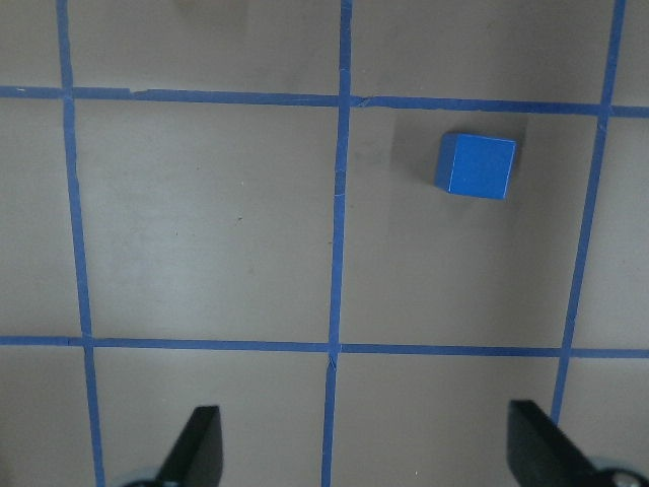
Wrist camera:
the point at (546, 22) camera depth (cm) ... 41.1
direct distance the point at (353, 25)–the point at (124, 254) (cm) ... 29.9
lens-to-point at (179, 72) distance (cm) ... 41.4
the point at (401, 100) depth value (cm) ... 42.4
